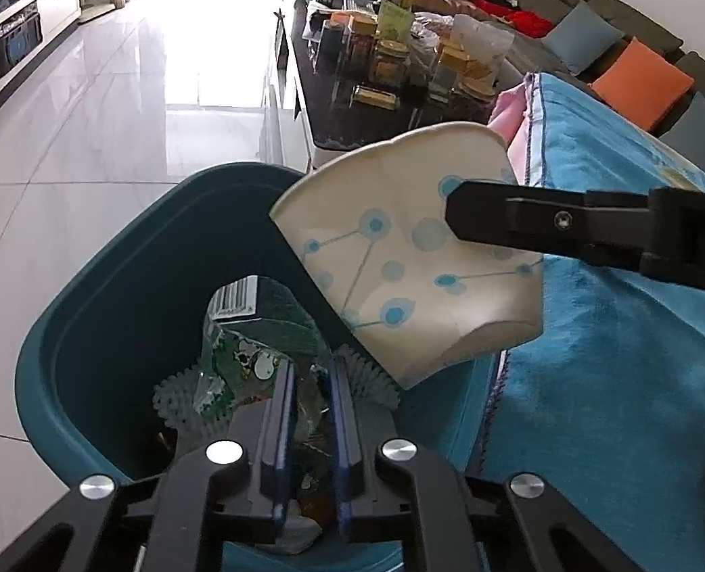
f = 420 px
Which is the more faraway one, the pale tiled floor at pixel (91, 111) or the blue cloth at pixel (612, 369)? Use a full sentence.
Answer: Given the pale tiled floor at pixel (91, 111) and the blue cloth at pixel (612, 369), the farther one from the lens is the pale tiled floor.
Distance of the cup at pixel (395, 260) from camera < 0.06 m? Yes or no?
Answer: No
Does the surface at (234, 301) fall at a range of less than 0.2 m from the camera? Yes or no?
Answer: Yes
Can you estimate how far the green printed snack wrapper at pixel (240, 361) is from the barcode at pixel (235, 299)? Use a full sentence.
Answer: The vector from the barcode at pixel (235, 299) to the green printed snack wrapper at pixel (240, 361) has a length of 0.024 m.
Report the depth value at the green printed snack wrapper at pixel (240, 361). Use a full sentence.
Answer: From the viewpoint of this photo, the green printed snack wrapper at pixel (240, 361) is 0.123 m away.
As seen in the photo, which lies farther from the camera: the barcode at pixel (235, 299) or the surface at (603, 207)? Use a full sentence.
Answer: Depth comparison of the barcode at pixel (235, 299) and the surface at (603, 207): the farther is the barcode at pixel (235, 299).
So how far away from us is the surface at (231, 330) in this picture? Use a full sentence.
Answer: The surface at (231, 330) has a depth from the camera of 0.126 m.
